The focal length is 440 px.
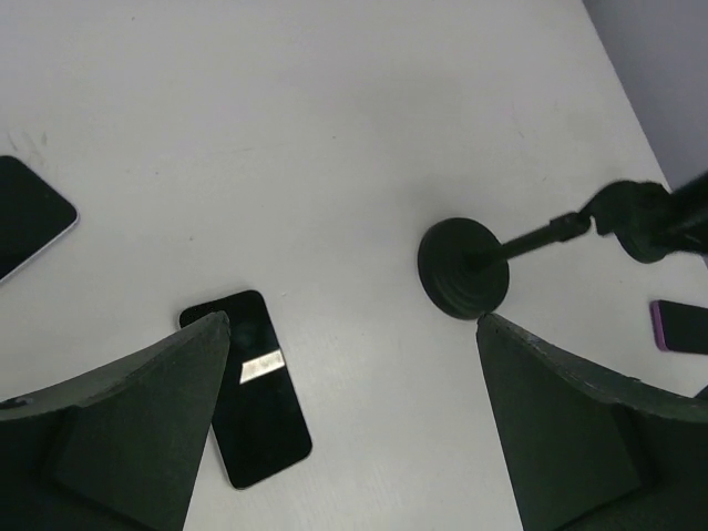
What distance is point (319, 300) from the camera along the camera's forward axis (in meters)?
0.40

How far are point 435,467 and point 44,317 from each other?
34.5cm

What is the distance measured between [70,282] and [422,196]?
0.34 metres

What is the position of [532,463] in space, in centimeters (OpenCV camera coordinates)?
(4.3, 4.7, 10.2)

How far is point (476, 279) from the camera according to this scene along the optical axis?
0.45 m

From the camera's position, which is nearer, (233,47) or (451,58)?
(233,47)

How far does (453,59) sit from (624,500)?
0.59 m

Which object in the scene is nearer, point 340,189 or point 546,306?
point 340,189

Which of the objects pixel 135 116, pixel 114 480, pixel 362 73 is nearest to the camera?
pixel 114 480

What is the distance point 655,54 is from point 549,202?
1.286 feet

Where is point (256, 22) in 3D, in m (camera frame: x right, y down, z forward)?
(-0.101, -0.251, 0.451)

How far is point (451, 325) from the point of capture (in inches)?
17.72

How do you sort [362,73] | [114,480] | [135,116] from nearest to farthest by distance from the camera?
1. [114,480]
2. [135,116]
3. [362,73]

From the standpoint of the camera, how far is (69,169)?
340 millimetres

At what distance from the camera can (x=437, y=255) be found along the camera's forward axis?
444 millimetres

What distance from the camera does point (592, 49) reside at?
71.3 centimetres

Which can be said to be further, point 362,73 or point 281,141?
point 362,73

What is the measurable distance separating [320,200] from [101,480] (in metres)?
0.36

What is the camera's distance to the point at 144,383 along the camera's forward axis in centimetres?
9.2

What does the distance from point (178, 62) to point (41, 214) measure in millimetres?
186

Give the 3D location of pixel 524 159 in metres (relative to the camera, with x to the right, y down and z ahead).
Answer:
(0.224, -0.140, 0.569)

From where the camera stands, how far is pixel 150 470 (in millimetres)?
93

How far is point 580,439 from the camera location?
8.0cm
